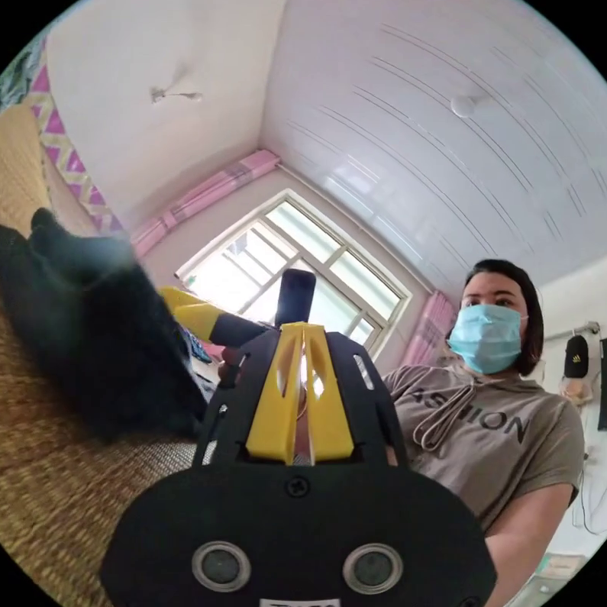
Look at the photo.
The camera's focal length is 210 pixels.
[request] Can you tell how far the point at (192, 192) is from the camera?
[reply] approximately 2076 mm
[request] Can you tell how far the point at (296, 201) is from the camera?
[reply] approximately 2660 mm
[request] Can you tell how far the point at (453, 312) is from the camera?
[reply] approximately 2614 mm
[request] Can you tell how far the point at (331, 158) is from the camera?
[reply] approximately 2222 mm
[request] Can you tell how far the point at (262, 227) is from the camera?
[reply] approximately 2528 mm
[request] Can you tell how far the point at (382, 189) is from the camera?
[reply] approximately 2176 mm
